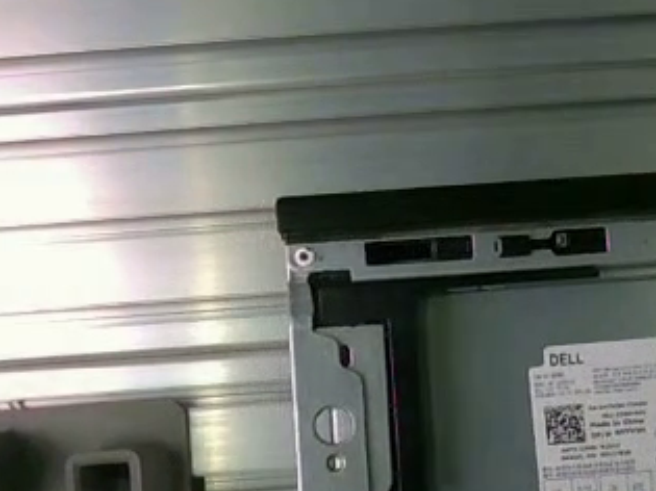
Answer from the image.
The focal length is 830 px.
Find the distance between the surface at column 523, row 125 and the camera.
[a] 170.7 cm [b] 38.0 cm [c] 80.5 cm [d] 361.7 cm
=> [b] 38.0 cm
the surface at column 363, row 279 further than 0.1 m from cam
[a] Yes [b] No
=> [a] Yes
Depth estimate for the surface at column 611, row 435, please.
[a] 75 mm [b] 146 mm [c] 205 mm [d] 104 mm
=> [c] 205 mm
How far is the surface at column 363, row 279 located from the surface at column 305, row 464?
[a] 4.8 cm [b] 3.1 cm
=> [a] 4.8 cm
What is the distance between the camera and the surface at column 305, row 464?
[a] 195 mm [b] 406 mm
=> [a] 195 mm
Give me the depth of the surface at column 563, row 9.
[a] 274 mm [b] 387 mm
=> [b] 387 mm
